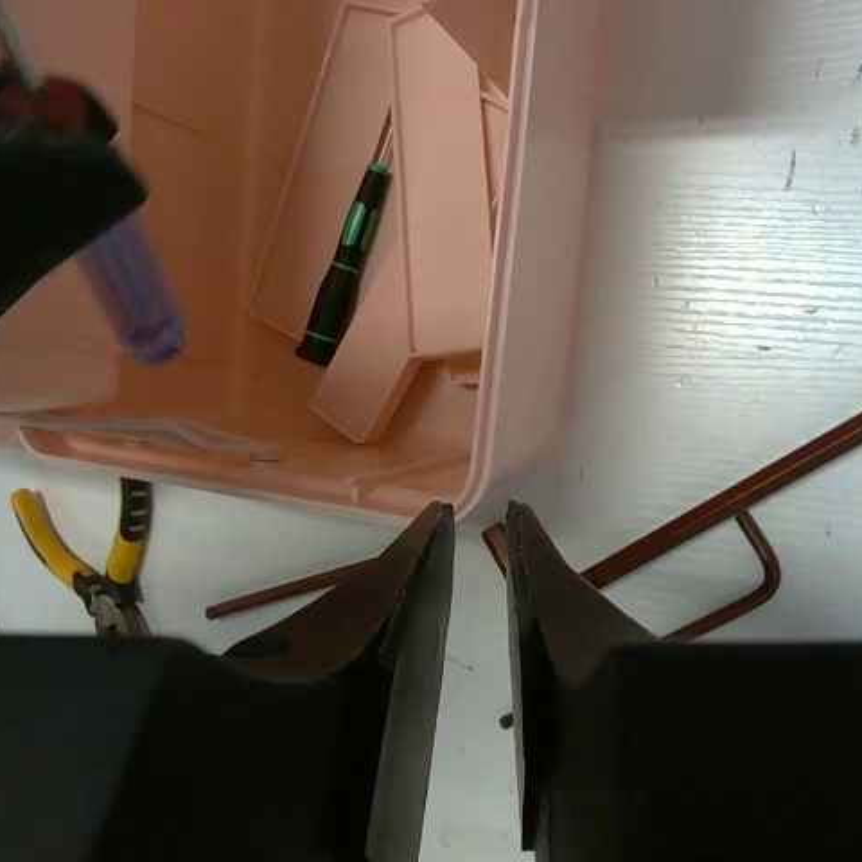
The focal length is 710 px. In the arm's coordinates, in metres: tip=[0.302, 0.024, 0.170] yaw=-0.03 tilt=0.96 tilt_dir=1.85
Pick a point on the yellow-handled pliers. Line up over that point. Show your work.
Yellow-handled pliers: pixel (110, 597)
Where the gripper would land: (644, 484)
Gap right in the picture ≈ -0.313 m
Gap up in the picture ≈ -0.074 m
Picture right, in the arm's axes = (cos(yaw), sin(yaw)) = (cos(-0.03), sin(-0.03)) = (1.000, -0.030)
Picture up, in the arm's axes = (-sin(yaw), cos(yaw)) = (0.030, 1.000)
Move = gap right · picture right + gap up · picture up = -0.313 · (1.000, -0.030) + (-0.074) · (0.030, 1.000) = (-0.315, -0.065) m
Target = tip + move = (0.302, 0.024) + (-0.315, -0.065) = (-0.013, -0.041) m
Length of the move = √((-0.315)² + (-0.065)²) = 0.322 m
Lined up before the move (within 0.02 m)? 0.322 ≥ 0.02, so no
